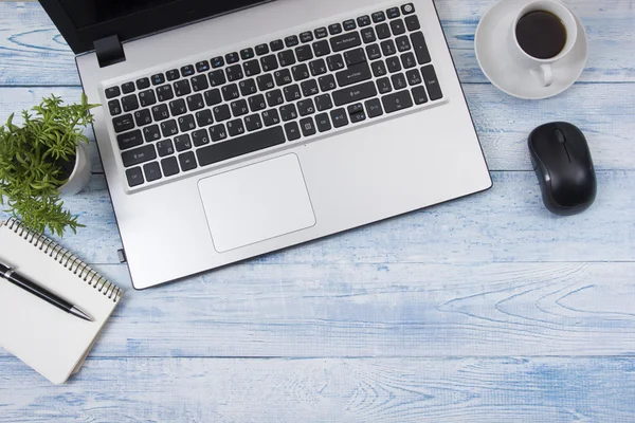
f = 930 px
Q: Camera distance of the black coffee? A rough figure will do.
A: roughly 0.96 m
Q: How much is the width of the black coffee? A rough figure will do.
A: roughly 0.05 m
Q: Roughly how long would you say the black keyboard key at pixel <240, 146> is? A rough figure will do.
A: roughly 0.09 m
Q: How wide is the computer mouse at pixel <563, 167> where the fingers would close on it? A rough figure will do.
A: roughly 0.06 m
Q: The white plant pot — depth? A rough figure will do.
A: roughly 0.93 m
Q: Compute the real length of the computer mouse at pixel <563, 167>. A rough figure will do.
A: roughly 0.10 m
